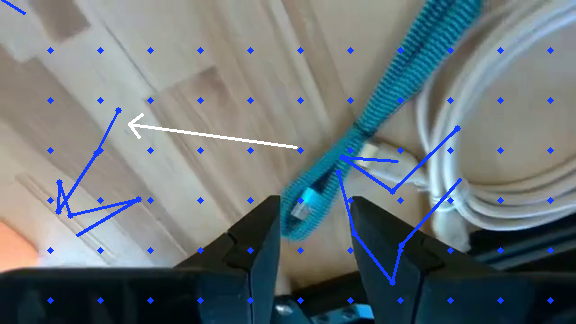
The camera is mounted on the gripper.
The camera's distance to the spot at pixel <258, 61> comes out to 5.9 inches.
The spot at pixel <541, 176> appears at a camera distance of 7.6 inches.
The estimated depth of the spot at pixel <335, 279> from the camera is 8.9 inches.
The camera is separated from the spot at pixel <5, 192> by 6.7 inches.
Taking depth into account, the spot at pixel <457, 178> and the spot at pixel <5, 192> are 10.5 inches apart.
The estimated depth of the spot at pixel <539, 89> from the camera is 6.7 inches.
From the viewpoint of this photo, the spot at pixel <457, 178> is 6.7 inches away.
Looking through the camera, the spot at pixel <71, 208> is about 7.1 inches away.
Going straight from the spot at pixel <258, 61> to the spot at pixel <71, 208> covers 5.8 inches.
